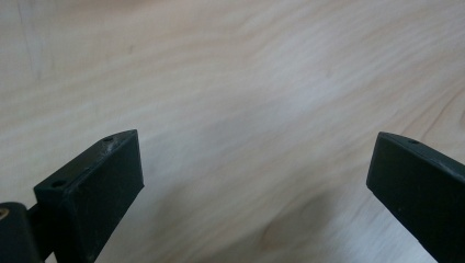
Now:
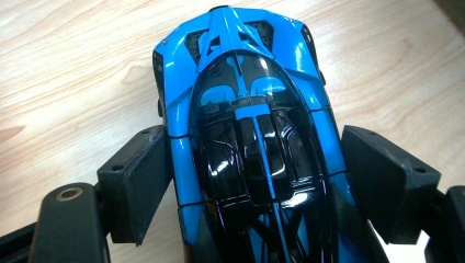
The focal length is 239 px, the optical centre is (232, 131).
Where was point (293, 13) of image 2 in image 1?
out of view
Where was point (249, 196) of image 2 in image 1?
out of view
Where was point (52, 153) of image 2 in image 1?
out of view
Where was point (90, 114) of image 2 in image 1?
out of view
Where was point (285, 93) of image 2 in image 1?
out of view
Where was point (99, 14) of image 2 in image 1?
out of view
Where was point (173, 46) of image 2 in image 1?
out of view
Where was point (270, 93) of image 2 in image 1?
out of view
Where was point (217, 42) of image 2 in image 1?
out of view
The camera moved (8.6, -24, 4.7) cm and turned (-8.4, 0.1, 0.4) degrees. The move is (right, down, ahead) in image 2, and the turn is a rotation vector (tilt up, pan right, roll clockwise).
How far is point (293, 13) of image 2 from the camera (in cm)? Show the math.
Match in image 1: out of view, so can't triangulate
Depth by eye ≈ 16.7 cm
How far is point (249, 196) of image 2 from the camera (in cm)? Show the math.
Match in image 1: out of view, so can't triangulate
Depth by eye ≈ 7.5 cm
